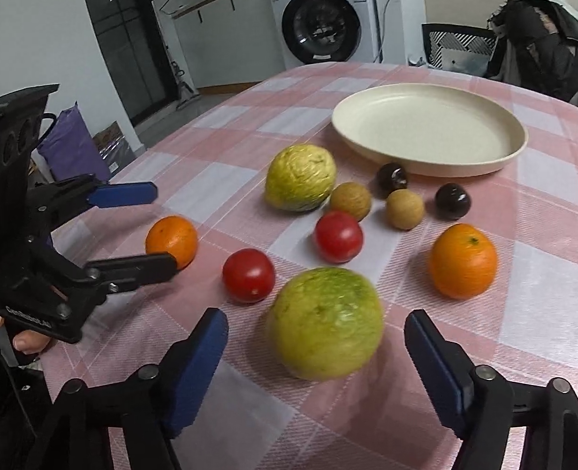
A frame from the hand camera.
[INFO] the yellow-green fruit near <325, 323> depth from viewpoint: 11 centimetres
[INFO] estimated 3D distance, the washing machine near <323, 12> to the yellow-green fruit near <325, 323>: 187 centimetres
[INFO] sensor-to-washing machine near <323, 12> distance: 136 centimetres
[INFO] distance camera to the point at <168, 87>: 241 centimetres
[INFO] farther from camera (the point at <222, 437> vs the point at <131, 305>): the point at <131, 305>
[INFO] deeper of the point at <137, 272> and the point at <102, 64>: the point at <102, 64>
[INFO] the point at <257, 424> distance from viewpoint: 12 centimetres
